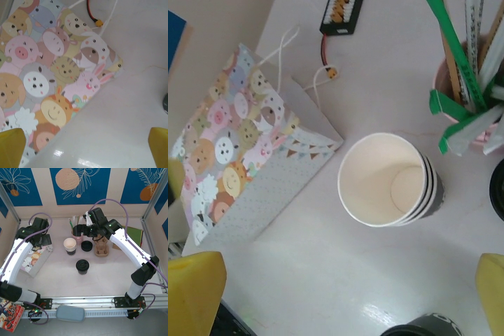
How far should the hand move laterally to line up with the bag near column 250, row 150?

143 mm to the left

